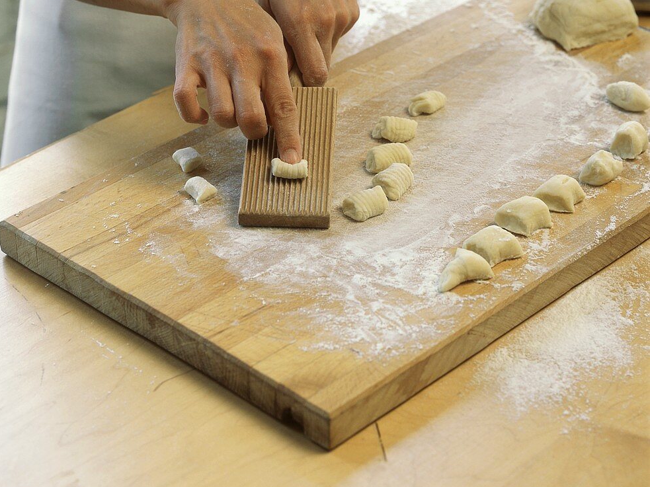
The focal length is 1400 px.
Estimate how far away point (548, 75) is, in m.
1.154
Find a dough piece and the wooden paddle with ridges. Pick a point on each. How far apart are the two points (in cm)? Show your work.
Dough piece: pixel (582, 13), depth ≈ 118.0 cm
Wooden paddle with ridges: pixel (292, 193), depth ≈ 99.2 cm
Gap in the image plane ≈ 28.9 cm
Depth gap = 118.0 − 99.2 = 18.8 cm
Distance = √(gap in the image plane² + depth gap²) = √(28.9² + 18.8²) = 34.5 cm
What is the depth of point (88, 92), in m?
1.258
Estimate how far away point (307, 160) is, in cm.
101.6
